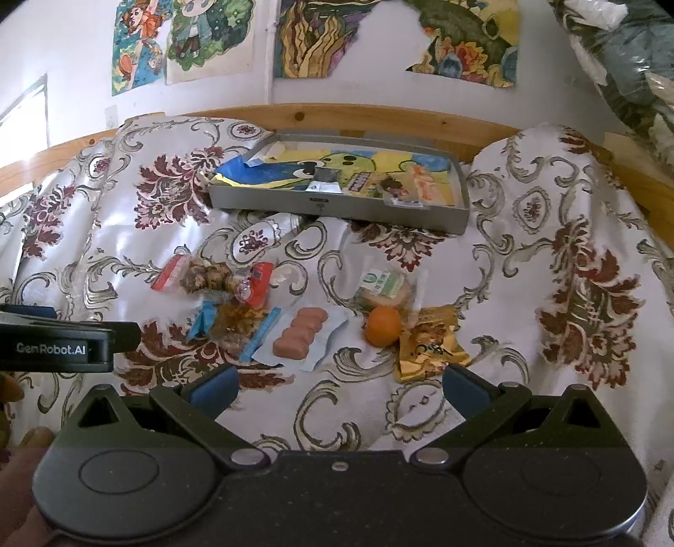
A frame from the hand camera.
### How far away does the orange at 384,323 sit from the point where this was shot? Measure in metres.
around 0.274 metres

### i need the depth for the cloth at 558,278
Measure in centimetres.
around 25.9 centimetres

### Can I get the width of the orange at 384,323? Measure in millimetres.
around 32 millimetres

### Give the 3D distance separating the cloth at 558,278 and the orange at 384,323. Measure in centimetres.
around 18.3 centimetres

